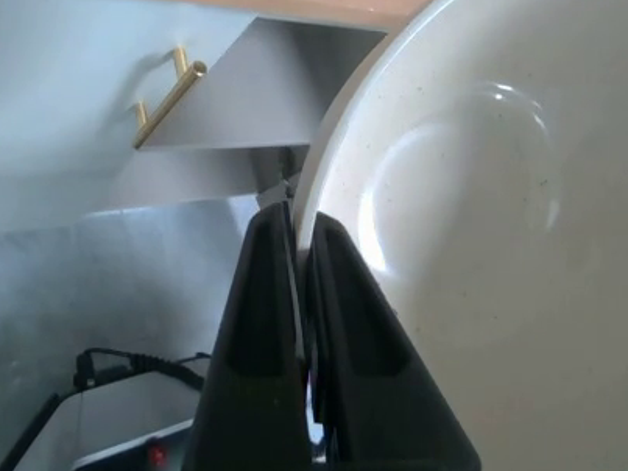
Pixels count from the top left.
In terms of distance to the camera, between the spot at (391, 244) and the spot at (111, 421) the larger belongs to the spot at (111, 421).
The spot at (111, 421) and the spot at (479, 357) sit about 24 inches from each other.
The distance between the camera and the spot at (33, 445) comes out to 24 inches.
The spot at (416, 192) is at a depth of 7 inches.
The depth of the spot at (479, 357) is 8 inches.
